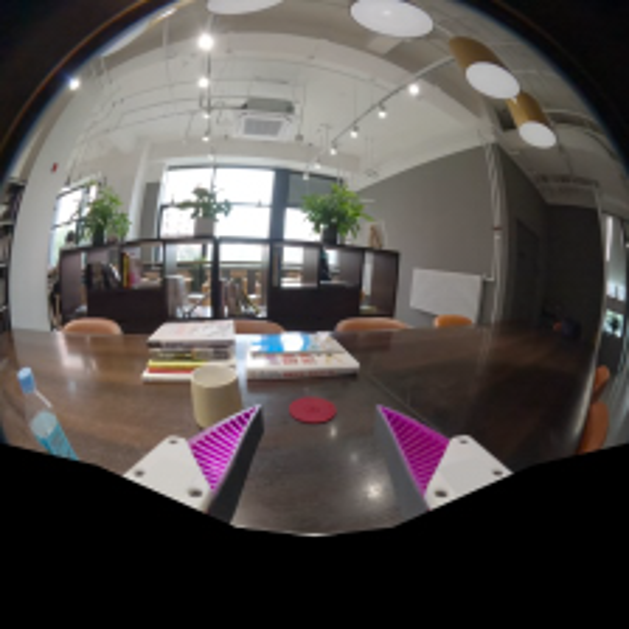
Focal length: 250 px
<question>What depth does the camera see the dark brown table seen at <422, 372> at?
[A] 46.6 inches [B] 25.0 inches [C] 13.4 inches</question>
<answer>[B]</answer>
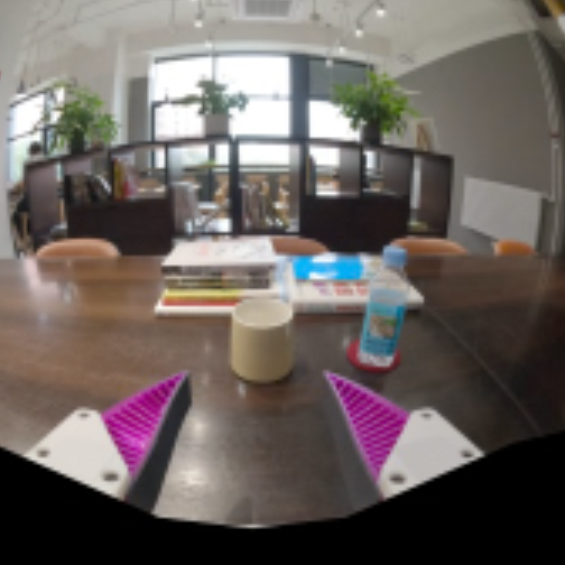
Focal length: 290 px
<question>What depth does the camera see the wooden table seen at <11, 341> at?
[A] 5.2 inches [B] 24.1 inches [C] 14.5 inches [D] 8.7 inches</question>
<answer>[C]</answer>
